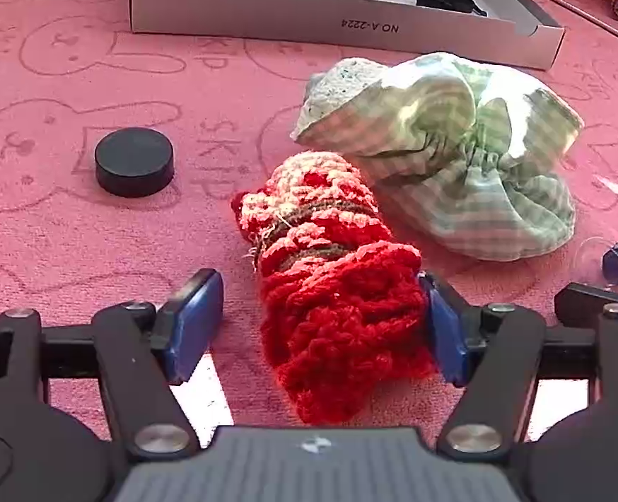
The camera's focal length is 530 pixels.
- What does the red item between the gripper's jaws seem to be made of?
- It seems to be made of knitted or crocheted yarn.
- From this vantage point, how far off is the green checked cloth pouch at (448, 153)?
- roughly 19.7 centimeters
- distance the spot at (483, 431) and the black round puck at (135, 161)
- roughly 17.5 centimeters
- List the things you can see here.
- There is a red yarn bundle, a checked cloth item, a black disc, part of a grey box, a pink patterned cloth and a gripper with blue pads.
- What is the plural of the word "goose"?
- Geese
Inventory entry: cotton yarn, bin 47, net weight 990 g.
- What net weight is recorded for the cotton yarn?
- The recorded net weight is 990 g.
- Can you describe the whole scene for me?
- A gripper with blue-padded jaws is positioned around a red, bundled yarn item on a pink surface printed with rabbit outlines. Behind it are a checked fabric item and a black disc. Part of a grey box shows at the top of the view.
